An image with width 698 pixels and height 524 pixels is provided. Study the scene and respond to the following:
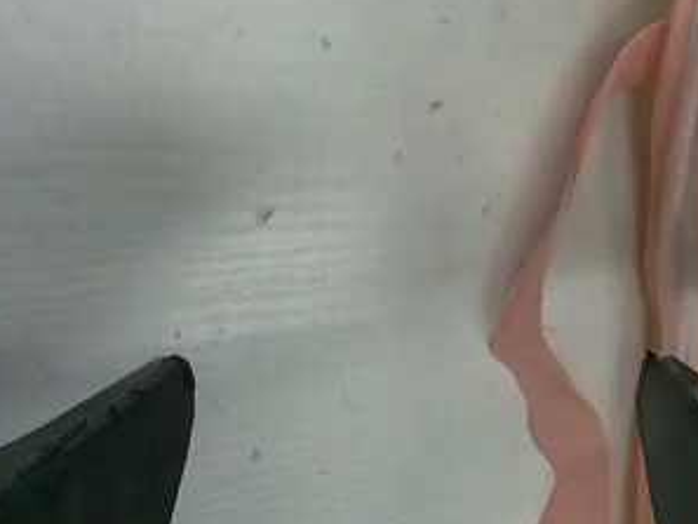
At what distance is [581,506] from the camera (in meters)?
0.272

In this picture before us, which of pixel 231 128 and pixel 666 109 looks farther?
pixel 666 109

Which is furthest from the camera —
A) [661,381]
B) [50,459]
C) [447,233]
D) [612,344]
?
[612,344]

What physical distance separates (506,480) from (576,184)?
8.5cm

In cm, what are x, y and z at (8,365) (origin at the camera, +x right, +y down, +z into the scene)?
(-6.4, 1.9, 18.5)

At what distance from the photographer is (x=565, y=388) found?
255 millimetres

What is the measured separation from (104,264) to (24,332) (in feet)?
0.063

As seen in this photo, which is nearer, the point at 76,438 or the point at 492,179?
the point at 76,438

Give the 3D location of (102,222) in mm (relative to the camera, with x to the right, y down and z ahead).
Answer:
(-48, -8, 188)

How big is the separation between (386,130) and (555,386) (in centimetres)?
9.1

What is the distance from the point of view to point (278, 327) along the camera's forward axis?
0.211m

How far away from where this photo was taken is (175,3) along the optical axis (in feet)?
0.606

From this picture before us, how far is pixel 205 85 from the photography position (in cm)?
19.1

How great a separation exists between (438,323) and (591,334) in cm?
5.4

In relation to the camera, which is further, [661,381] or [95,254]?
[95,254]

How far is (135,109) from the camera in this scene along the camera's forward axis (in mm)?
186

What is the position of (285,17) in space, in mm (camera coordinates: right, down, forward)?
(-13, -52, 196)

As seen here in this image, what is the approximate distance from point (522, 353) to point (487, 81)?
0.075 metres

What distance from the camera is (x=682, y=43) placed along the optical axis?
22.2cm

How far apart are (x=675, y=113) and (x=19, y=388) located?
0.165 meters

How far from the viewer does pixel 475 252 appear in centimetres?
23.4

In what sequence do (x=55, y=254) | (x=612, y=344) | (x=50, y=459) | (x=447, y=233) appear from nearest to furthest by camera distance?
(x=50, y=459) → (x=55, y=254) → (x=447, y=233) → (x=612, y=344)

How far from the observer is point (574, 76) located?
237 mm
